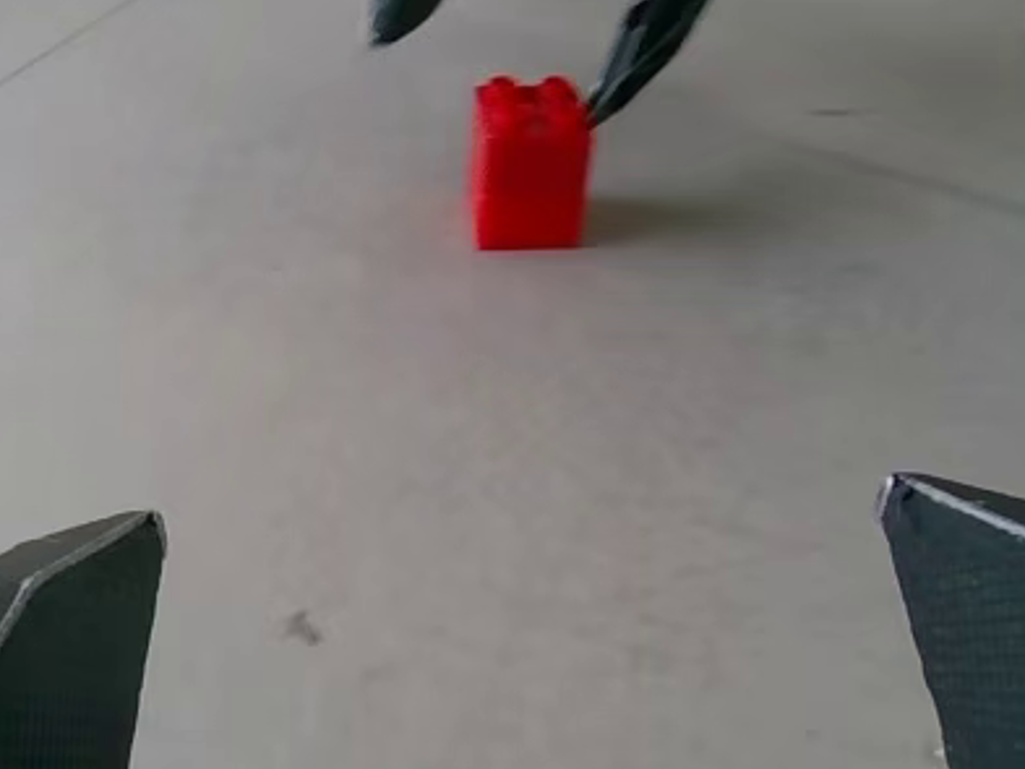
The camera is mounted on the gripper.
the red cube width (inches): 1.3
